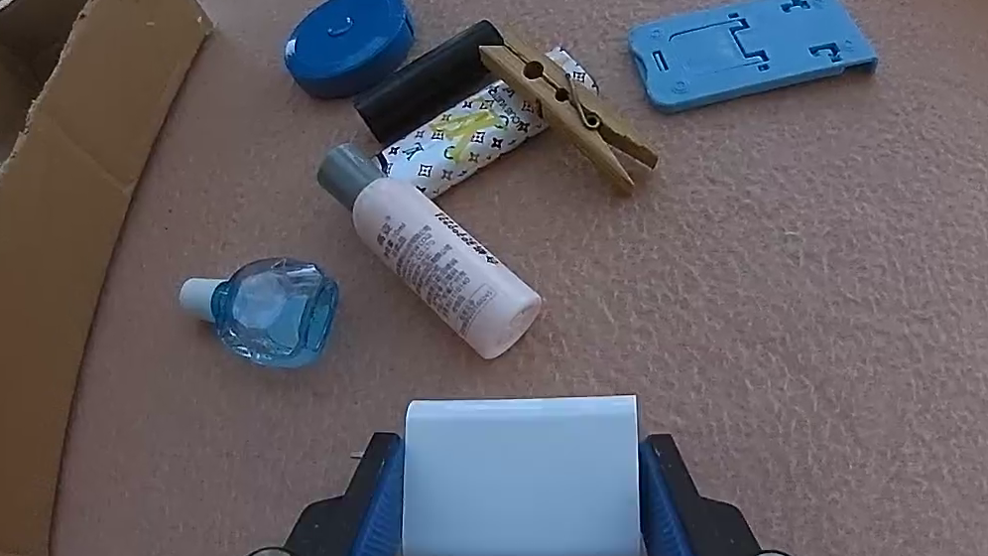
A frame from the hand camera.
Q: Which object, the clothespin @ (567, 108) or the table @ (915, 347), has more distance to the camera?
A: The clothespin.
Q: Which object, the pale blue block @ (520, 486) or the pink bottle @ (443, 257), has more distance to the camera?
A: The pink bottle.
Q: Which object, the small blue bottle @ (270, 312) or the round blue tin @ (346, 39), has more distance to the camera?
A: The round blue tin.
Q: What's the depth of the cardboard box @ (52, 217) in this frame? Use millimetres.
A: 165 mm.
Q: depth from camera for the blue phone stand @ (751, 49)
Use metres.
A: 0.172 m.
